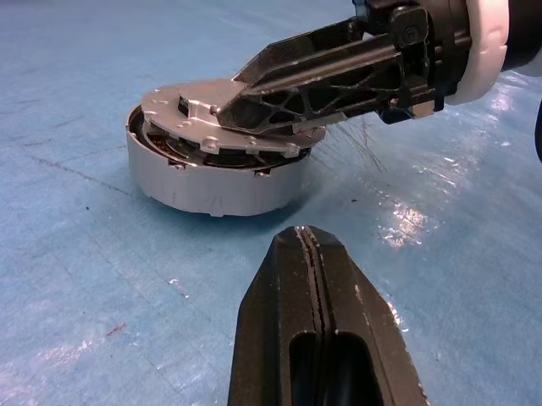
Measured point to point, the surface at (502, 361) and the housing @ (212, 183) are 14.3 centimetres apart.
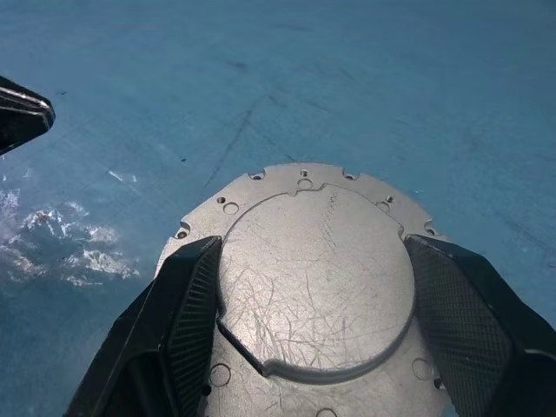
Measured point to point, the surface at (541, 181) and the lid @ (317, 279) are 15.0 centimetres apart.
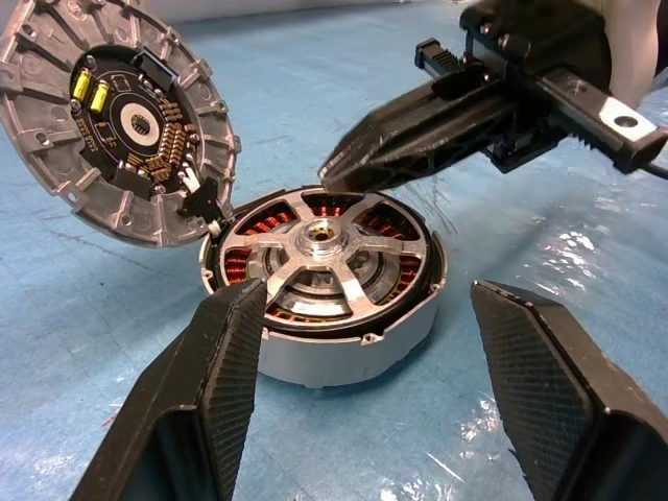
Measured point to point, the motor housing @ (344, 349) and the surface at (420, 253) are 5.1 centimetres apart.
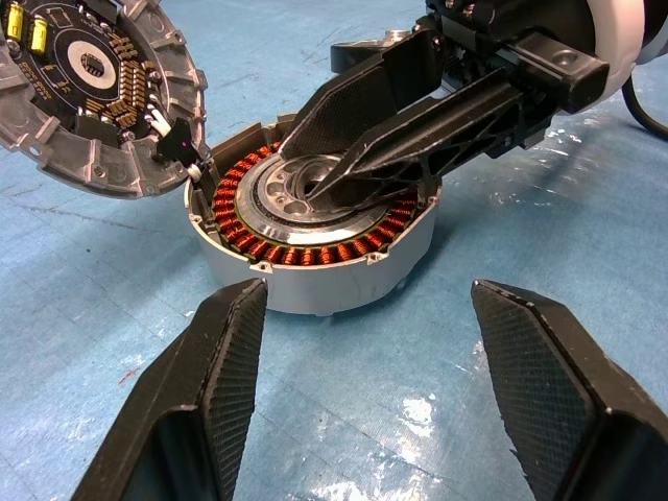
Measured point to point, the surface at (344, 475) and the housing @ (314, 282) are 5.6 centimetres apart.
